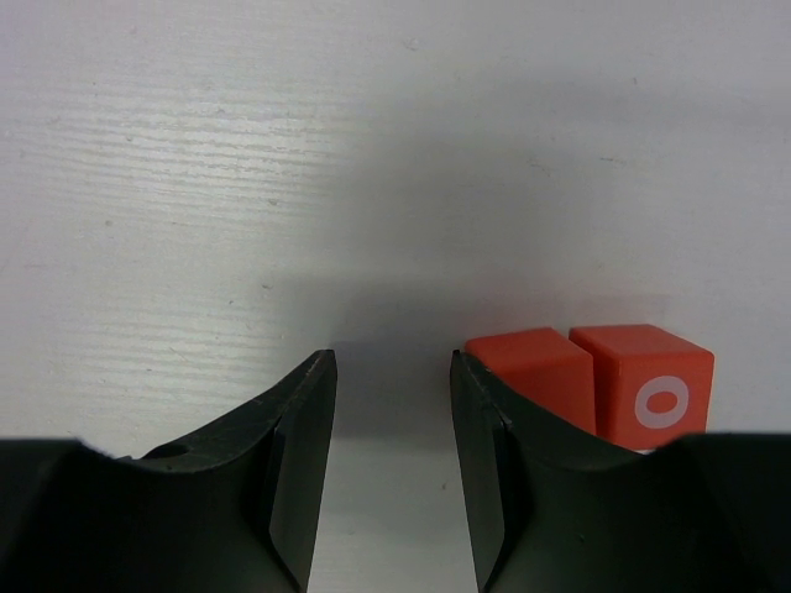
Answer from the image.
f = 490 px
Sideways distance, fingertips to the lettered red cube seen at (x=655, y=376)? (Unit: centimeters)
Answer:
The side-to-side move that centers the gripper on the lettered red cube seen at (x=655, y=376) is 7.2 cm right.
